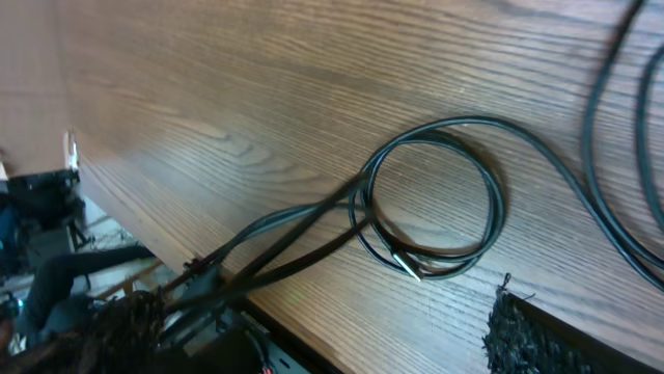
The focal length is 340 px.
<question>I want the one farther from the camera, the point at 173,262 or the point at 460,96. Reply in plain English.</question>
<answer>The point at 173,262 is the farther one.</answer>
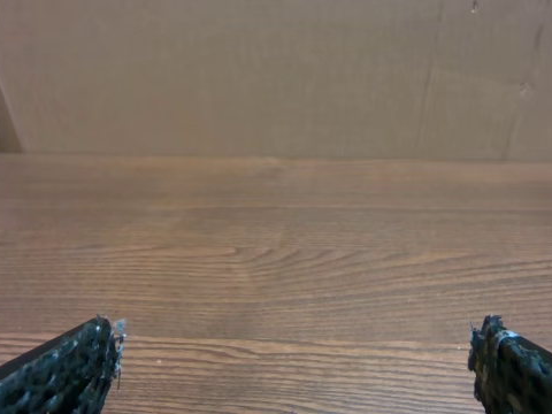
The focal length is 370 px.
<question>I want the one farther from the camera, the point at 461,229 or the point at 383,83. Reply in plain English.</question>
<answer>The point at 383,83 is the farther one.</answer>
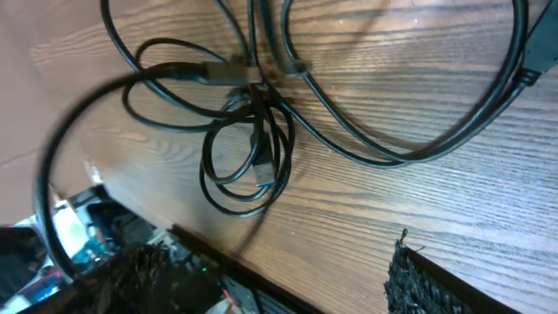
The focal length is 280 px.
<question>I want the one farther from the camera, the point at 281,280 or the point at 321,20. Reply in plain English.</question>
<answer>The point at 281,280 is the farther one.</answer>
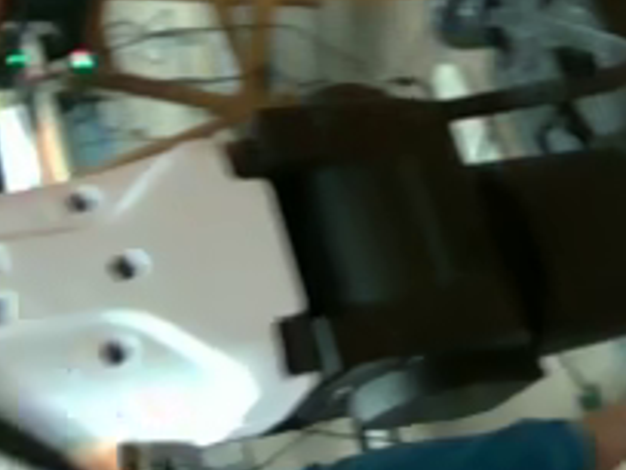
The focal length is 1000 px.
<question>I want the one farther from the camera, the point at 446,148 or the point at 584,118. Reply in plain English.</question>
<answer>The point at 584,118 is the farther one.</answer>
